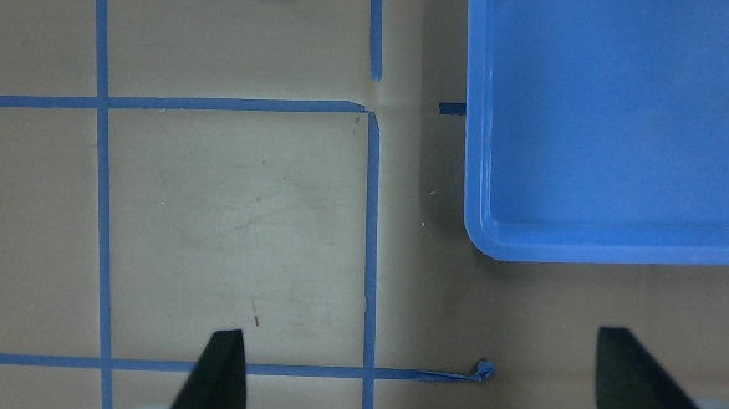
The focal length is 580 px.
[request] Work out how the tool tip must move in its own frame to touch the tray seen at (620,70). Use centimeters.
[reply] right 19.0, up 6.9 and forward 34.3
